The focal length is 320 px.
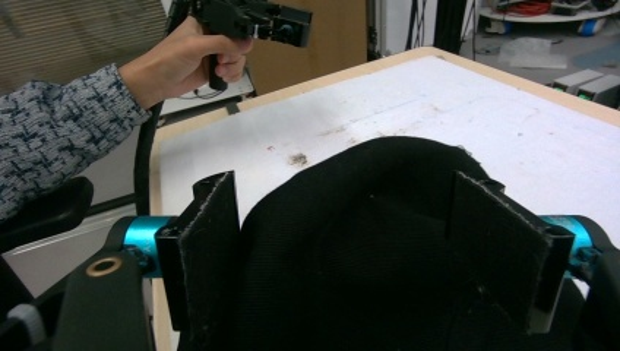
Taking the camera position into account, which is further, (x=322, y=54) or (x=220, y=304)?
(x=322, y=54)

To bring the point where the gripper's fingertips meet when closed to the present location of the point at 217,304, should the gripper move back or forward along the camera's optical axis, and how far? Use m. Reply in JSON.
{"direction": "back", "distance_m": 0.033}

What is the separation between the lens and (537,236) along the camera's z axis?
0.218ft

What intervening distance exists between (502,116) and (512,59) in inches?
80.77

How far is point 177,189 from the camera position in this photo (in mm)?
384

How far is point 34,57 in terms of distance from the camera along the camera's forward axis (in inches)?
87.98

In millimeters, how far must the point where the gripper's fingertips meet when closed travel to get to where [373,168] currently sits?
20

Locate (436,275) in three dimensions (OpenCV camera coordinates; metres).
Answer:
(0.040, 0.032, 0.100)

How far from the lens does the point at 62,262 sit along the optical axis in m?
1.313

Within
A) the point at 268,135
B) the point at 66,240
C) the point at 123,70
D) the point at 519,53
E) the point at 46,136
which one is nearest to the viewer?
the point at 46,136

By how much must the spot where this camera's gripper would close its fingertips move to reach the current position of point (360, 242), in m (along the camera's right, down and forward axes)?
(0.009, 0.018, 0.003)

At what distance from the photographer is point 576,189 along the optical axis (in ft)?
0.968

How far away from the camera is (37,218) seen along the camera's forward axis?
332mm

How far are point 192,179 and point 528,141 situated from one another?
1.316 feet

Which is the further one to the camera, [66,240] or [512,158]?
[66,240]

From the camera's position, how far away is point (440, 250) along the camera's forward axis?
9.3 cm

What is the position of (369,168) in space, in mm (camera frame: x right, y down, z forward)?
(23, -2, 121)

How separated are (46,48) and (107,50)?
373 mm

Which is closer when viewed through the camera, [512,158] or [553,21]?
[512,158]

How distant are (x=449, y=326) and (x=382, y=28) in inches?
76.81

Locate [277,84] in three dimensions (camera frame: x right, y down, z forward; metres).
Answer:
(-0.192, -0.530, 1.857)

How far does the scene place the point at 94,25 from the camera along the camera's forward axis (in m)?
2.265

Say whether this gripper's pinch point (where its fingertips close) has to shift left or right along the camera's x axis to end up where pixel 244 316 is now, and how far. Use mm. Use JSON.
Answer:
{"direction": "left", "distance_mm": 25}

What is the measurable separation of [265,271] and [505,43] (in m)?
2.762

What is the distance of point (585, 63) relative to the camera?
185.8 cm

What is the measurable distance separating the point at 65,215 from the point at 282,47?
1.598 metres

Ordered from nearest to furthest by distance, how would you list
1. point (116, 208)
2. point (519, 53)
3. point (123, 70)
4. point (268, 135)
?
point (123, 70), point (268, 135), point (116, 208), point (519, 53)
